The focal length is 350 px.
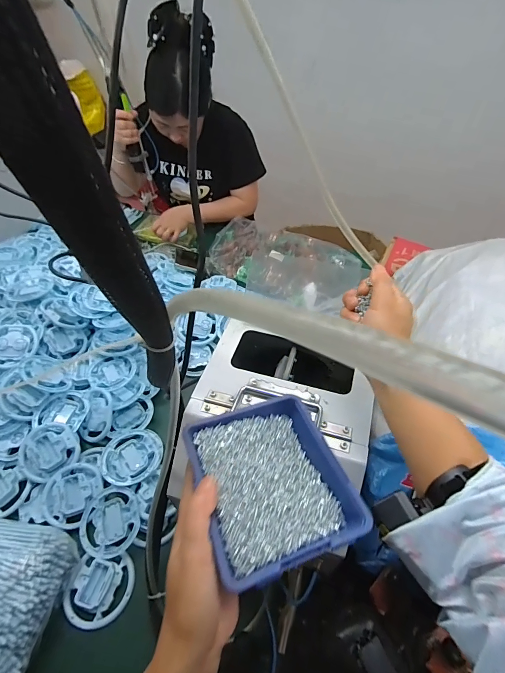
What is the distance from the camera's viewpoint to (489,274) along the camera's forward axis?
0.571 m

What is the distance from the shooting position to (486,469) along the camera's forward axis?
0.275 metres

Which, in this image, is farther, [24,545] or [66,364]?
[66,364]

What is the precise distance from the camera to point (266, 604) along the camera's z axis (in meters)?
0.509

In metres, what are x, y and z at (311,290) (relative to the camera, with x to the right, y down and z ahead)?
(0.091, -0.071, 0.542)

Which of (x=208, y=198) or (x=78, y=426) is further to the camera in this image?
(x=208, y=198)

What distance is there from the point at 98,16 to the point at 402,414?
3.466 ft

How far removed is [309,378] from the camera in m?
0.578

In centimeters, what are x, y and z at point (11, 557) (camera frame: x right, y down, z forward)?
(-35.4, 32.4, 51.9)

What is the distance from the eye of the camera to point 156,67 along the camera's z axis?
80.9cm

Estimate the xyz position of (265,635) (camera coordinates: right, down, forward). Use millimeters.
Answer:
(17, 413, 488)

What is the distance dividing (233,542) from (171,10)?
40.80 inches

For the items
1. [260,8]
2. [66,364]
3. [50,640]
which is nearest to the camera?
[50,640]

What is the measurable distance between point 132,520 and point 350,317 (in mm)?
496

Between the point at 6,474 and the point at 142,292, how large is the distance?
0.725 meters

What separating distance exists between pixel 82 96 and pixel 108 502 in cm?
226.6

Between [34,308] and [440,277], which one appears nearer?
[440,277]

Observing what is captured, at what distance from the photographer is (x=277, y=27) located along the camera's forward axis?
1.644 metres

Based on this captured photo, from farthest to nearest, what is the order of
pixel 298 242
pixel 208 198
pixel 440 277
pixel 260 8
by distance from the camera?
pixel 260 8, pixel 208 198, pixel 298 242, pixel 440 277

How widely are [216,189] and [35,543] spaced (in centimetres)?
103.6

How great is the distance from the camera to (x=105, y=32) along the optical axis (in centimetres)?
82.9

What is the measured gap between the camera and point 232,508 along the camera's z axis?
0.921ft

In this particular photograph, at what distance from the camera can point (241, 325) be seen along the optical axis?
1.688 ft
